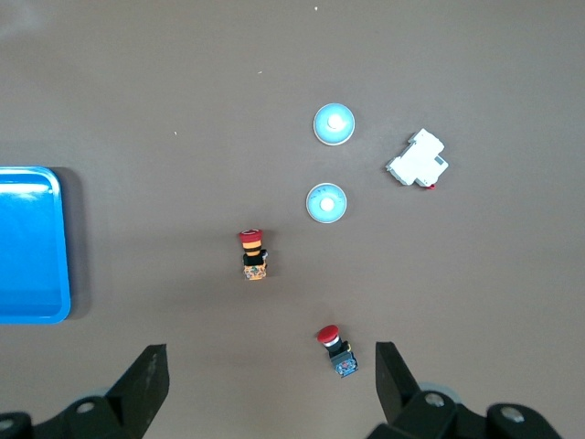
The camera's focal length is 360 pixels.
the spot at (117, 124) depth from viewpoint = 57.6 centimeters
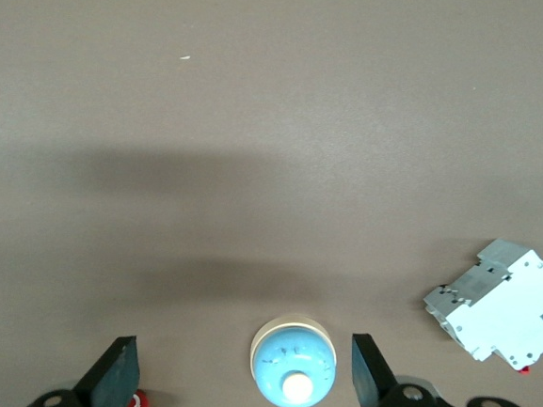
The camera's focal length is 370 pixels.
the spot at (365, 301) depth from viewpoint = 27.4 centimeters
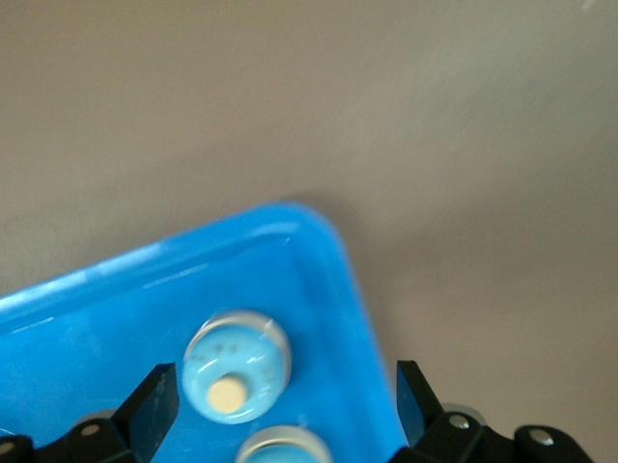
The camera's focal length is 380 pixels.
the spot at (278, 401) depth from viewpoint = 24.7 centimeters
